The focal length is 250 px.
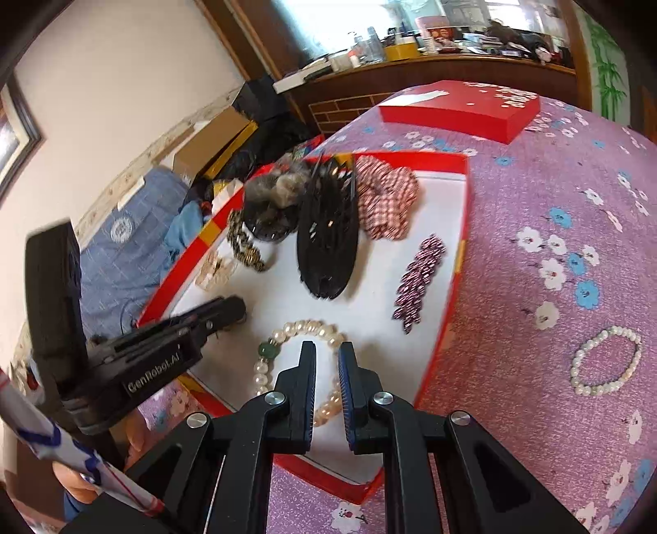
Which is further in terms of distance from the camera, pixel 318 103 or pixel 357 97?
pixel 318 103

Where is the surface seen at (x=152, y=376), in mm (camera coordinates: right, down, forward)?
(-78, 42, 90)

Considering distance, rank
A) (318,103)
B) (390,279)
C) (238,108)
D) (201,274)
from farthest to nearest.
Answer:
(238,108)
(318,103)
(201,274)
(390,279)

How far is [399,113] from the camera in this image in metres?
0.333

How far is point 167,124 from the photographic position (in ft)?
3.348

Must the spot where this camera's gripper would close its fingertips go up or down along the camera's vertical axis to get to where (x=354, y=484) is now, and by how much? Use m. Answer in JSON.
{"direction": "down", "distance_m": 0.064}

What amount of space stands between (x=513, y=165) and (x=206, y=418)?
32.6 cm

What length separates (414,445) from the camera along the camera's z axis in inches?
2.18

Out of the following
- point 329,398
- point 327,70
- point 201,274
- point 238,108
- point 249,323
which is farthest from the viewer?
point 238,108

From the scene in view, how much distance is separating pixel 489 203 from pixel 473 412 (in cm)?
17.2

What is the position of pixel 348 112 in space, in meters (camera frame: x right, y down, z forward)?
(0.096, -0.692, 0.849)

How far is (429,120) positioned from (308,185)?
0.272 metres

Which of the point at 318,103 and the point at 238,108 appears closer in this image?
the point at 318,103

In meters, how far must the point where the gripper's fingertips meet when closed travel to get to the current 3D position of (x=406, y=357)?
0.046

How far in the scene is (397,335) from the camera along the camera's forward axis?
142 mm

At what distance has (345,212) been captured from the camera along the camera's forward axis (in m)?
0.174

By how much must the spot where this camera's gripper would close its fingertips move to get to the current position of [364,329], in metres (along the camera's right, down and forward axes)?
(0.024, -0.008, 0.023)

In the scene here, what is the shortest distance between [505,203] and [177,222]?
3.494 ft

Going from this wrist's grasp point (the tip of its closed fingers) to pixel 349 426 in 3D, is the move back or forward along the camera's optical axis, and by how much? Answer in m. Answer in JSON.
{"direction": "back", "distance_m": 0.056}

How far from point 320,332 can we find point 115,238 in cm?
123.4

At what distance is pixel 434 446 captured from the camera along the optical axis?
0.063 m

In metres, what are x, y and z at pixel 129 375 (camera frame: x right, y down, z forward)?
(-0.088, 0.041, 0.083)

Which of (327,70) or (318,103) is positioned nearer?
(327,70)

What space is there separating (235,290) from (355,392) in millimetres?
171

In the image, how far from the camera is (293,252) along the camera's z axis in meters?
0.219

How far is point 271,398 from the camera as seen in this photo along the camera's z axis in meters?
0.079

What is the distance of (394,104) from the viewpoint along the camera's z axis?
0.330m
